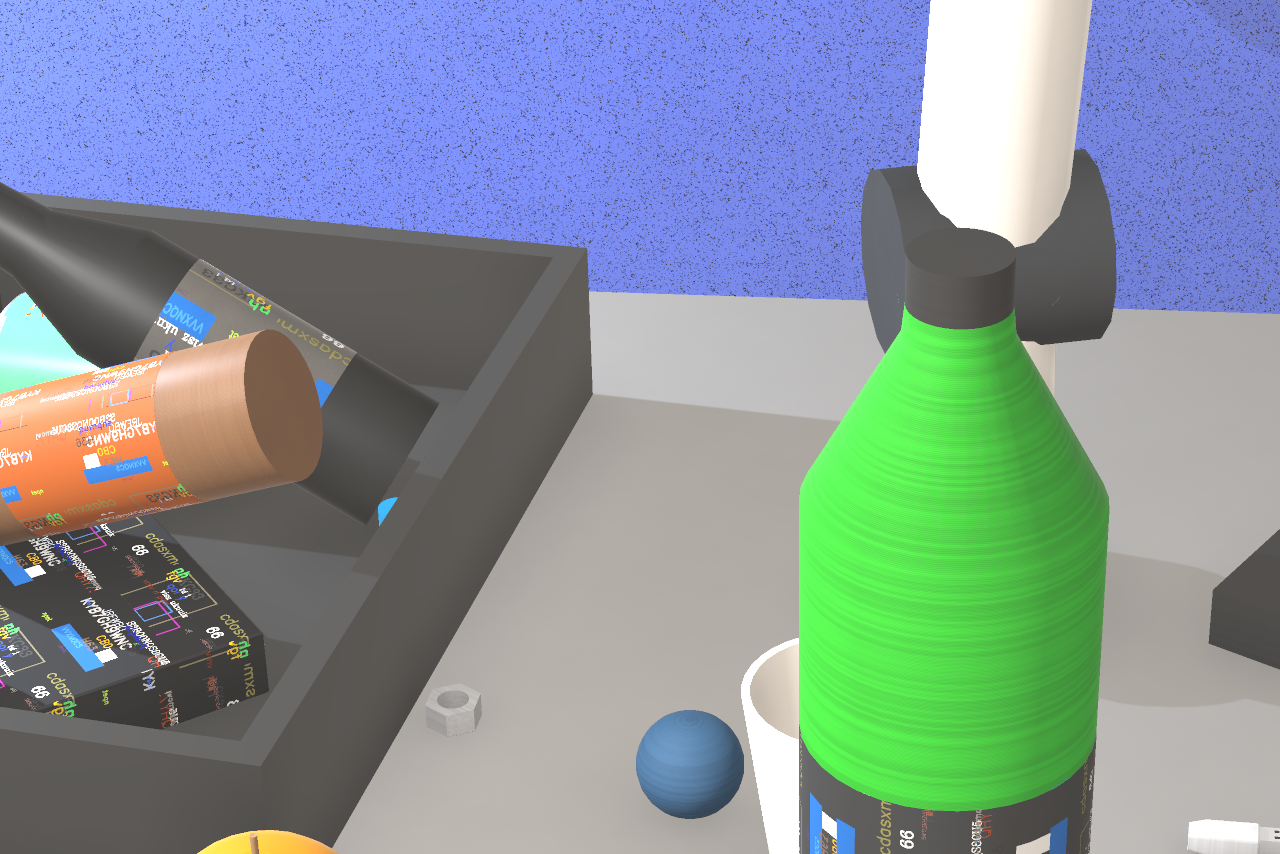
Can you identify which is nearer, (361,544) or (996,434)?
(996,434)

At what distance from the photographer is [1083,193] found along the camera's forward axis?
114.9 centimetres

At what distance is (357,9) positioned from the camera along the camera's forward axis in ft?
5.850

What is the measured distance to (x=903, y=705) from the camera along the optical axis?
2.820 ft

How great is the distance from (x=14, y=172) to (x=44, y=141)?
3.0 cm

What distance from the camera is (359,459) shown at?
1.242 meters

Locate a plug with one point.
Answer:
(1232,838)

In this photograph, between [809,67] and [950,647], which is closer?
[950,647]

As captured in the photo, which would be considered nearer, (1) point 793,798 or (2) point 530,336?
(1) point 793,798

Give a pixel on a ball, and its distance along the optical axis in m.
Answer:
(690, 764), 1.104 m

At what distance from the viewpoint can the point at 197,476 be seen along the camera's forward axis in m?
1.177

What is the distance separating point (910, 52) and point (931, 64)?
0.651 metres

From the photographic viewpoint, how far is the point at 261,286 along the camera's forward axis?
141.2 cm

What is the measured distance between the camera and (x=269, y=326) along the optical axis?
1247 millimetres

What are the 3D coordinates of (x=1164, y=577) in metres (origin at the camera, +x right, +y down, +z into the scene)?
(0.216, 0.062, 1.261)

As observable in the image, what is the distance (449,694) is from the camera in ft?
3.894

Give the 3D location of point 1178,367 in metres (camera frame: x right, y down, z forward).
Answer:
(0.249, -0.027, 1.415)

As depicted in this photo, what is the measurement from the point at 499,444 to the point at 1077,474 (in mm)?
454

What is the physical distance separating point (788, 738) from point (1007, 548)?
8.50 inches
